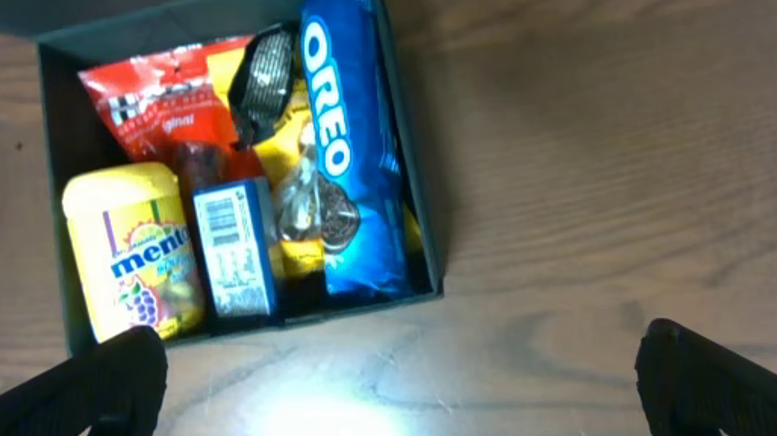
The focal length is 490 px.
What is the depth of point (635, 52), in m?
0.320
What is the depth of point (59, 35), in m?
0.266
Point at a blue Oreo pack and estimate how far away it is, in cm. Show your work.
Location: (362, 220)
Edges: (316, 136), (392, 128)
Span in the image = √((392 − 316)² + (136 − 128)²) = 76 px
Actual span ≈ 3.8 cm
Depth = focal length × actual span / span in the image = 490 × 3.8 / 76 = 24.5 cm
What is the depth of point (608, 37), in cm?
32.3
